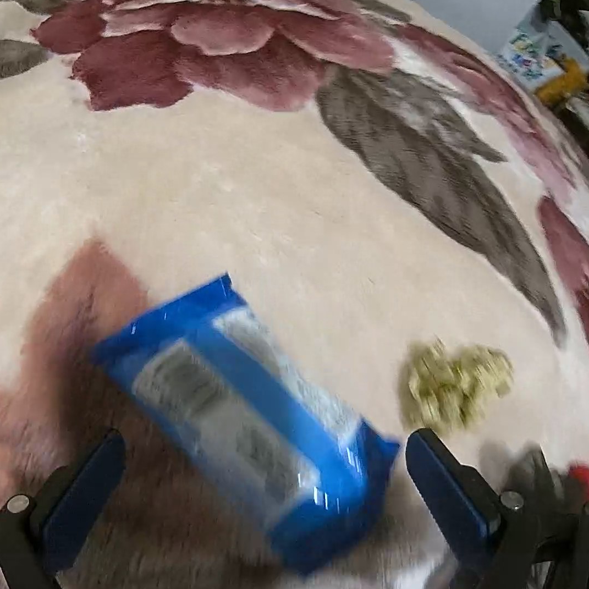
**Question:** The blue packet at pixel column 296, row 461 width (centimetres)?
**Answer:** About 5cm.

**Question:** Between the plush floral fleece blanket at pixel column 58, row 150 and the blue packet at pixel column 296, row 461, how far is it (centimetres)?
**Answer:** About 22cm.

**Question:** The plush floral fleece blanket at pixel column 58, row 150 — depth (centimetres)?
**Answer:** About 16cm.

